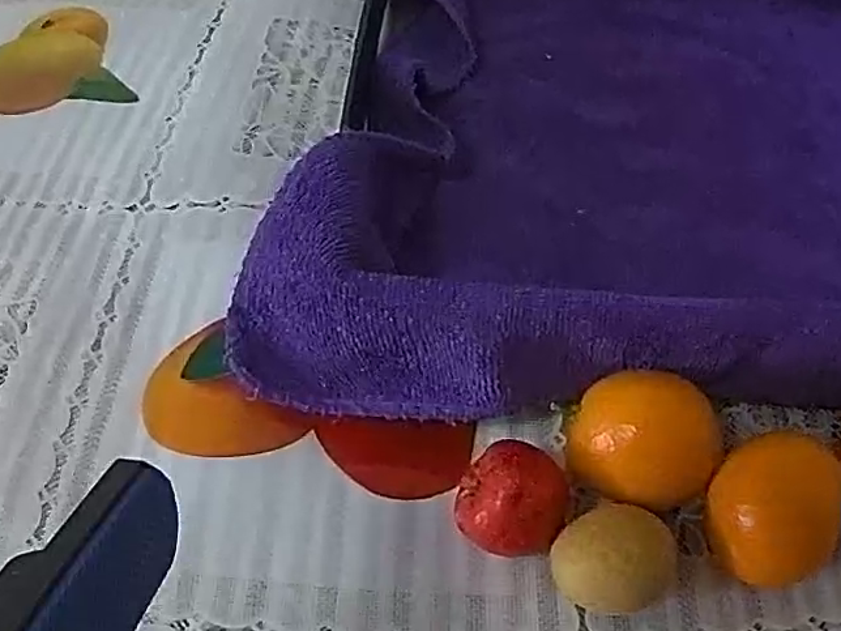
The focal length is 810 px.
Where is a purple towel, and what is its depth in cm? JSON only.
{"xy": [776, 171], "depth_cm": 25.8}
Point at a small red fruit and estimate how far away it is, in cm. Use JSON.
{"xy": [508, 507], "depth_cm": 15.6}
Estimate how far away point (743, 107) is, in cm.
27.9
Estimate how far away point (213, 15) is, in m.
0.286
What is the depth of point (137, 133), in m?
0.240
